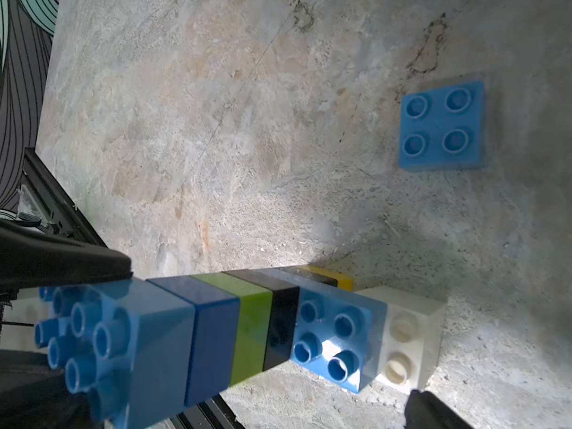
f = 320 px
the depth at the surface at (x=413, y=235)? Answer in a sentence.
The camera is 166 mm from the surface at (x=413, y=235).
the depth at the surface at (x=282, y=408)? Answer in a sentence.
The camera is 208 mm from the surface at (x=282, y=408).
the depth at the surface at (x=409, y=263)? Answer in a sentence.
The camera is 167 mm from the surface at (x=409, y=263).
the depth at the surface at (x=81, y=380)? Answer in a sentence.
The camera is 81 mm from the surface at (x=81, y=380).
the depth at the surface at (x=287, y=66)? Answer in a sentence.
The camera is 206 mm from the surface at (x=287, y=66).
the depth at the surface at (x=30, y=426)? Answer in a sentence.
The camera is 87 mm from the surface at (x=30, y=426).
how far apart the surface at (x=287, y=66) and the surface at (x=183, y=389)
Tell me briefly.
181 mm
